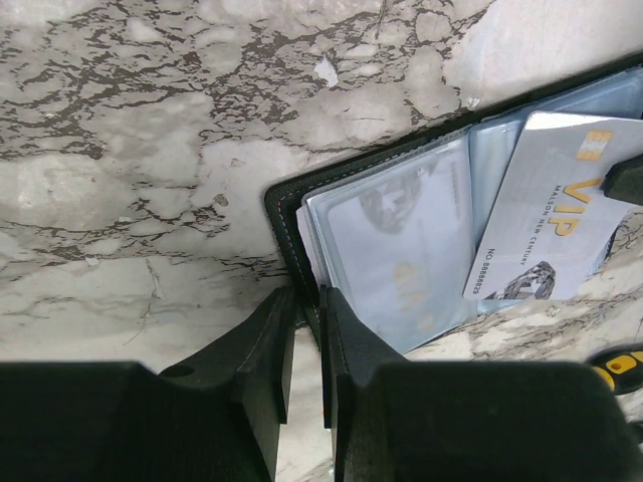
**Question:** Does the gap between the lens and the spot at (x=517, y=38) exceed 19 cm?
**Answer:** No.

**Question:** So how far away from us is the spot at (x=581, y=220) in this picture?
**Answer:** Approx. 16.1 cm.

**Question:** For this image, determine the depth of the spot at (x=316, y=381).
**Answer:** Approx. 18.7 cm.

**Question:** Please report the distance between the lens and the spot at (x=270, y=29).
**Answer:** Approx. 10.4 cm.

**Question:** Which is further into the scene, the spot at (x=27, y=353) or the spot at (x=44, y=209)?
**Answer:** The spot at (x=27, y=353).

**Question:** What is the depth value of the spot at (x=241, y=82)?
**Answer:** Approx. 10.9 cm.

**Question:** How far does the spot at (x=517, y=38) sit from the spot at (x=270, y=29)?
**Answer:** Approx. 8.3 cm.

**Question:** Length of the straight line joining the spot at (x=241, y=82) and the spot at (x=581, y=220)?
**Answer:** Approx. 14.4 cm.

